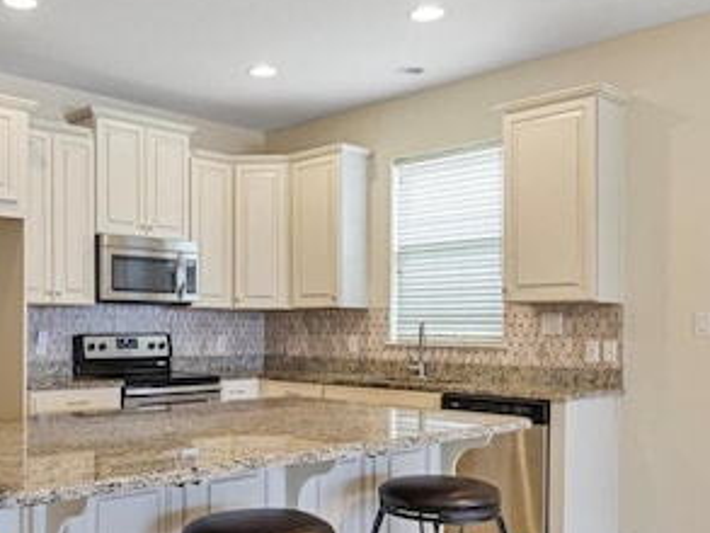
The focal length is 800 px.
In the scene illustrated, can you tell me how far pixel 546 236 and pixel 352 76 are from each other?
155 cm

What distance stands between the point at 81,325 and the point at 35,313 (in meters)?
0.33

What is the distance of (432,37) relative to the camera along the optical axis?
436cm

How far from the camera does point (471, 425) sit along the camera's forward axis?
2.68 m

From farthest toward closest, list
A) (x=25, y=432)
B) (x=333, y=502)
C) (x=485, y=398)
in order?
1. (x=485, y=398)
2. (x=333, y=502)
3. (x=25, y=432)

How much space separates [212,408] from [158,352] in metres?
2.57

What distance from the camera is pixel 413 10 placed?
3987mm

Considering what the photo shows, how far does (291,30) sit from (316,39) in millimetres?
192

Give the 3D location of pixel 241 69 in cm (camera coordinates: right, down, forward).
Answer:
(-69, -116, 478)

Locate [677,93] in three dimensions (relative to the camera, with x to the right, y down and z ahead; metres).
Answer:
(1.56, -0.84, 4.27)

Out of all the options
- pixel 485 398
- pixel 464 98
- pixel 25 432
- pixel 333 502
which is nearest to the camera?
pixel 25 432

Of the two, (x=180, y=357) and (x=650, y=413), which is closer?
(x=650, y=413)

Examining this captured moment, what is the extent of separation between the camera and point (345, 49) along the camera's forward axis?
4507 mm

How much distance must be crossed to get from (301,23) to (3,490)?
124 inches

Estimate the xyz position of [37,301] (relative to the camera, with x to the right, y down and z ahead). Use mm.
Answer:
(-1808, 197, 4357)

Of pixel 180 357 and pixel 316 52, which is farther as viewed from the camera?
pixel 180 357

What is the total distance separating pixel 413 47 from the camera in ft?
14.8

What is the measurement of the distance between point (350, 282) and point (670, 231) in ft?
6.59

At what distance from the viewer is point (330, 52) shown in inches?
179

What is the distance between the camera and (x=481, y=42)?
4.45 m

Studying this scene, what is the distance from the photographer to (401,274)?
5.44 meters

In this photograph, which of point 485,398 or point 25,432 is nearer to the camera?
point 25,432

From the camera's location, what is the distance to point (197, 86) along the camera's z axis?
5.10 m
